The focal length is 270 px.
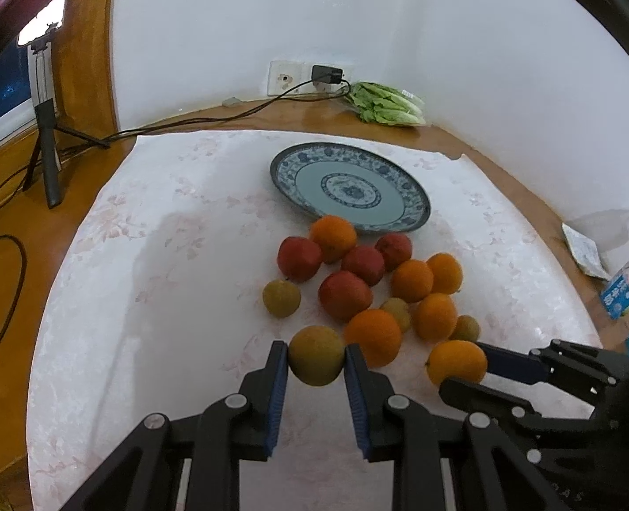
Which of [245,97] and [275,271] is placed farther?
[245,97]

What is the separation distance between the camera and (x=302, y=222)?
24.1 cm

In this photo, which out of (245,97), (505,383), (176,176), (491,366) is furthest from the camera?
(245,97)

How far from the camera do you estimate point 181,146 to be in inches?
12.47

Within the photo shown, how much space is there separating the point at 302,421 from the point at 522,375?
0.447 feet

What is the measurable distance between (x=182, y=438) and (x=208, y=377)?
0.080 m

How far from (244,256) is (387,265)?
0.109 metres

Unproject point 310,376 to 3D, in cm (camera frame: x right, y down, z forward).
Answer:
(-0.1, 5.0, 10.4)

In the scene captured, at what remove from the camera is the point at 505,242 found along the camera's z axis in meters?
0.294

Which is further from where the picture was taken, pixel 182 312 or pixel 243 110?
pixel 243 110

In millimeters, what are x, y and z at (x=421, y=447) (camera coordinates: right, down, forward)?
(28, 49, 53)

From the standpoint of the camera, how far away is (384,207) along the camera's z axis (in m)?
0.276

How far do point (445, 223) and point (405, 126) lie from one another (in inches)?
14.38

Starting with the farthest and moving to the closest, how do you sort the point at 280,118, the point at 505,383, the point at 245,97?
the point at 245,97 > the point at 280,118 > the point at 505,383

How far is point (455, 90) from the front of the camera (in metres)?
0.586

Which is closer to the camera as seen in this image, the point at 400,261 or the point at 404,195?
the point at 400,261

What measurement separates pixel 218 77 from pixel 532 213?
0.699 meters

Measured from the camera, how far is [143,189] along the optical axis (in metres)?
0.241

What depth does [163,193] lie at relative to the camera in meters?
0.240

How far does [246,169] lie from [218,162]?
0.038m

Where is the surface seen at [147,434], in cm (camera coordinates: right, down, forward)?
(-4.7, 4.9, 5.3)

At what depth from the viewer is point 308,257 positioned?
0.178m

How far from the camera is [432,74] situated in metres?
0.605
